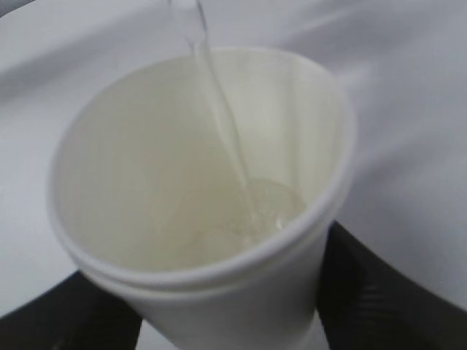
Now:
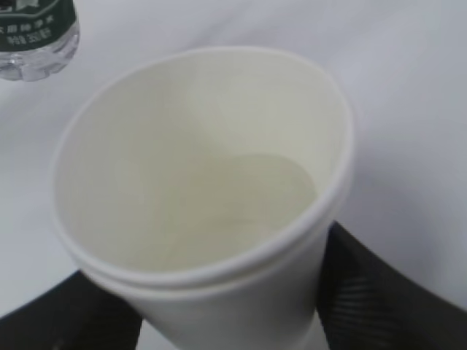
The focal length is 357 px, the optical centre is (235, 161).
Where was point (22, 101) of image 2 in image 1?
[154, 20]
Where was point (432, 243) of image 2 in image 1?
out of view
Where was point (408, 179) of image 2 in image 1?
out of view
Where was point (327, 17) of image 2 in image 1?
out of view
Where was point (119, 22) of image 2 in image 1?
out of view
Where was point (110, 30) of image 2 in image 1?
out of view
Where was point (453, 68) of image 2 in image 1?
out of view
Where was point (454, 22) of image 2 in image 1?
out of view
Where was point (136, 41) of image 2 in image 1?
out of view
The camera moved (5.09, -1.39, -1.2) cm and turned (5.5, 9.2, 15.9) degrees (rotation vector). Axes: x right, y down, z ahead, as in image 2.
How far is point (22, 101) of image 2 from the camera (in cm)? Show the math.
Match in image 1: (154, 20)
Lens distortion: small
Corrected for the turn = (154, 20) rotated by (-5.5, -9.2, -15.9) degrees = (62, 87)
Disparity in x = 62 − 22 = 40 px
Pixels from centre = 62 − 235 = -173 px
Depth = (focal length × move right − pixels from centre × move ahead) ÷ disparity = (357 × 5.09 − (-173) × (-1.2)) ÷ 40 = (1817.13 − 207.6) ÷ 40 = 1609.53 ÷ 40 = 40.2 cm
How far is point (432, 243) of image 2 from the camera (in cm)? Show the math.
Match in image 1: out of view, so can't triangulate
Depth by eye ≈ 15.2 cm
